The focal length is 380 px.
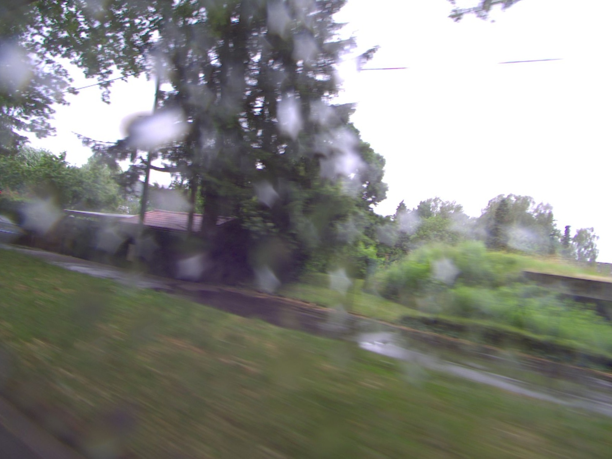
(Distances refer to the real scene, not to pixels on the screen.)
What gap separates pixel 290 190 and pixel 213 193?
7.95 ft

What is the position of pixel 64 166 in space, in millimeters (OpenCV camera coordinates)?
(-19214, -4797, 30207)

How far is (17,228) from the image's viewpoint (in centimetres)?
2017

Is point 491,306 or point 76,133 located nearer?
point 491,306

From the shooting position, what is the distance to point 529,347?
28.6 ft

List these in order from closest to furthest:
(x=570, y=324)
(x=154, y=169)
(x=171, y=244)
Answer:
(x=570, y=324), (x=171, y=244), (x=154, y=169)

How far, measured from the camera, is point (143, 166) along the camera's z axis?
1673 centimetres

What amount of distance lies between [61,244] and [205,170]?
41.2 ft

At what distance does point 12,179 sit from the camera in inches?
960

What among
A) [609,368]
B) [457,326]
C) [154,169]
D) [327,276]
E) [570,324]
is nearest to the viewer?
[609,368]

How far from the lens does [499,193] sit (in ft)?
217

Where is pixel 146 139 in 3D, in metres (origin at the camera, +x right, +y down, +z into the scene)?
(-6.46, -3.49, 15.38)

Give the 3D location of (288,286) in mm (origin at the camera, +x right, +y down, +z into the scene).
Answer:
(-717, 2267, 15620)

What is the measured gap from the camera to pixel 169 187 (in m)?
54.5

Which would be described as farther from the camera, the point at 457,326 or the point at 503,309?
the point at 503,309

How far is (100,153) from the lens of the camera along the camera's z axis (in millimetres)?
15366

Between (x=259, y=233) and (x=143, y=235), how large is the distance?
627 cm

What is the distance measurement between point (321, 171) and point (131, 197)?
25.6 feet

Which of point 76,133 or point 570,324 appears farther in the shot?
point 76,133

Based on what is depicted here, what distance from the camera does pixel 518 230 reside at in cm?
5676

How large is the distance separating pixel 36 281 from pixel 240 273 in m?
7.34

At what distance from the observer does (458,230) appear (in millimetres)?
75240

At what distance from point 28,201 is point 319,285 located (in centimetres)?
1699
